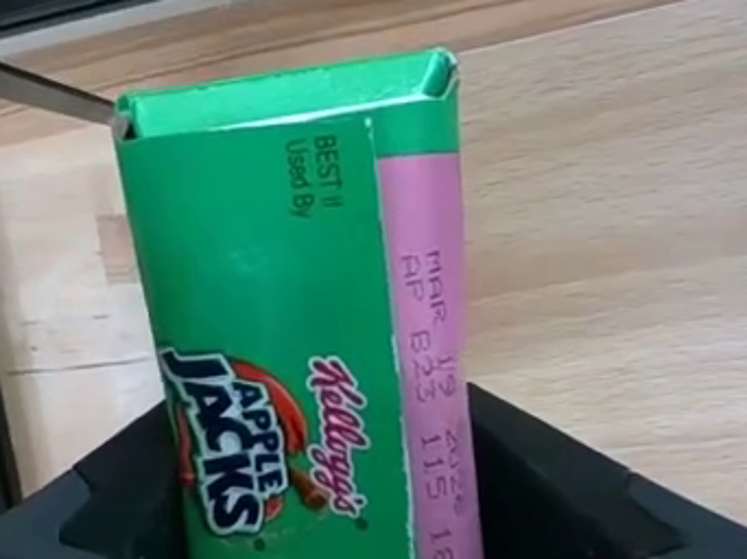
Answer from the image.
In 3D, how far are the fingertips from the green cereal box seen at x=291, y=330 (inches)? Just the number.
1.7
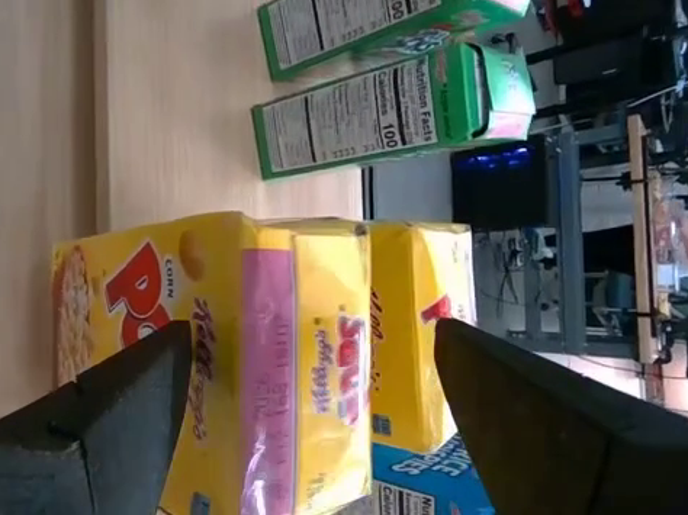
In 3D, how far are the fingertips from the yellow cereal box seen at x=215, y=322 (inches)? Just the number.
1.0
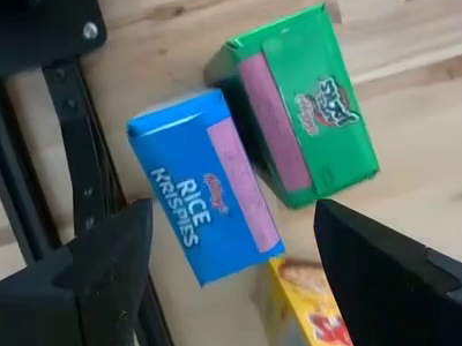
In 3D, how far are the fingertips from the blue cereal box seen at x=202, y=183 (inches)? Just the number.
1.1
